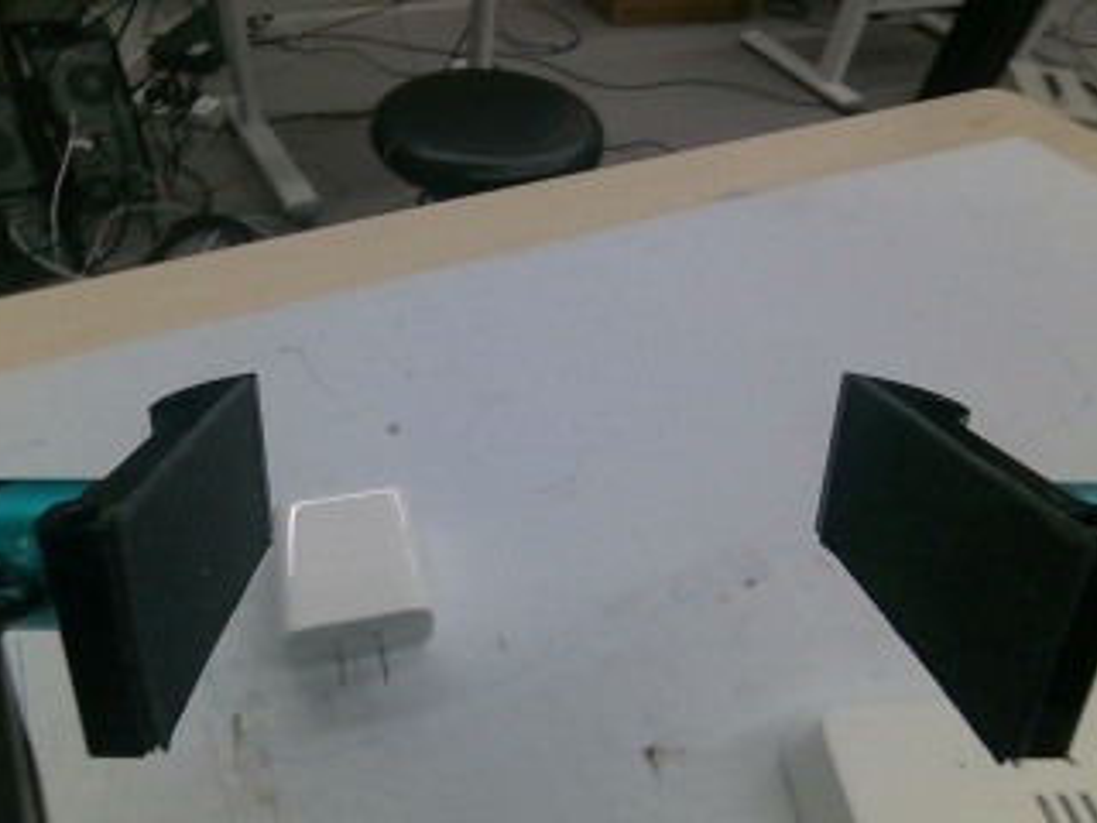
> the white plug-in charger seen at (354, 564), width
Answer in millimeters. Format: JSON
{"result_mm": 45}
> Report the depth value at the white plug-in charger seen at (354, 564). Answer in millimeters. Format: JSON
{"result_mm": 238}
